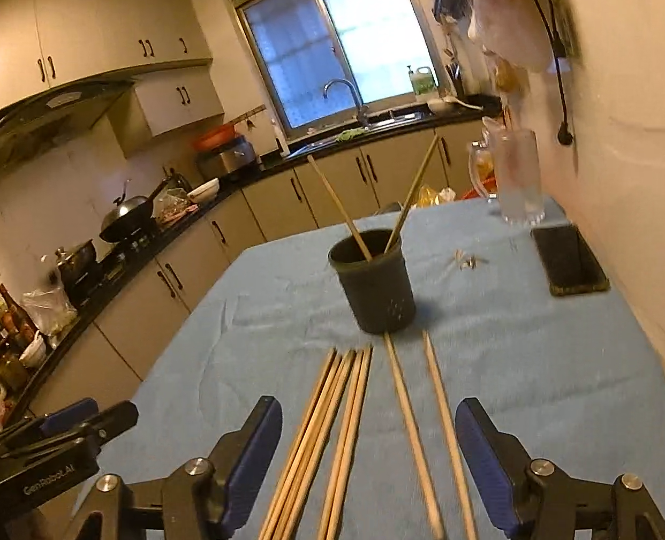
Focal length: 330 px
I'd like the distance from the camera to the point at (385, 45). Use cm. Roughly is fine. 172 cm.
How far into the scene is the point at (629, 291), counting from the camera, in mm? 397 mm.
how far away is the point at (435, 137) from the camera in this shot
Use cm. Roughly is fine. 138 cm.
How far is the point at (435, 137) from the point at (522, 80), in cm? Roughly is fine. 61 cm.
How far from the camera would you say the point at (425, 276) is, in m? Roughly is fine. 0.43 m.
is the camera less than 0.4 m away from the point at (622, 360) Yes.
